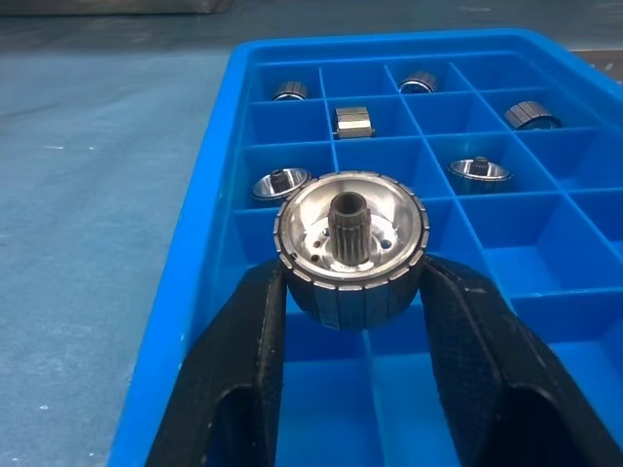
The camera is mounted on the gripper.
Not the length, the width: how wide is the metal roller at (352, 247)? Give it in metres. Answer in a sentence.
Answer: In reality, the metal roller at (352, 247) is 0.036 metres wide.
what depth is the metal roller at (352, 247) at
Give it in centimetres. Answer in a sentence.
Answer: The distance between the lens and the metal roller at (352, 247) is 9.2 centimetres.
